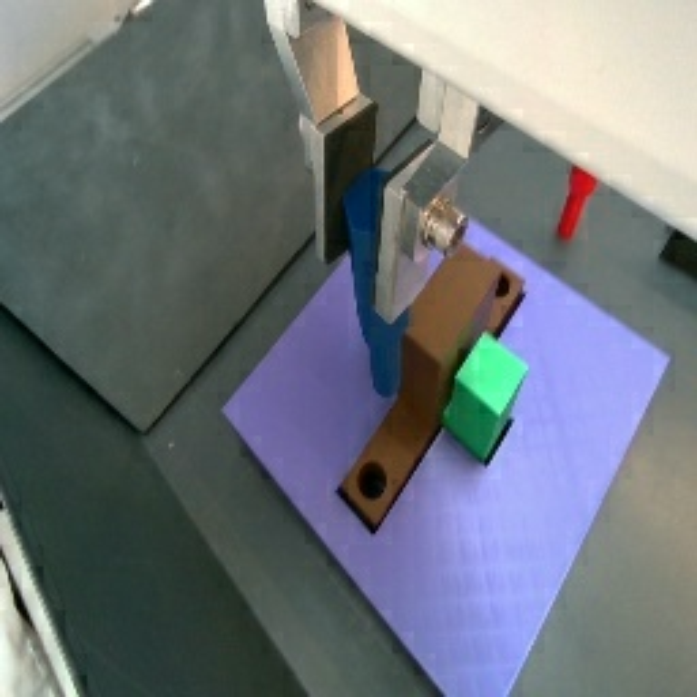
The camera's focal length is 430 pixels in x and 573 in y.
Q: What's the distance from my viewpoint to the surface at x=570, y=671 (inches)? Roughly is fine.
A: 11 in.
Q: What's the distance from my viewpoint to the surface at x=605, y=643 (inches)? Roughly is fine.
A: 11 in.
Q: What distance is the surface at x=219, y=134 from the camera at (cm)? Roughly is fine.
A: 39 cm.
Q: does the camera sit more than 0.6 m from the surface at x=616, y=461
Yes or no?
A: No.
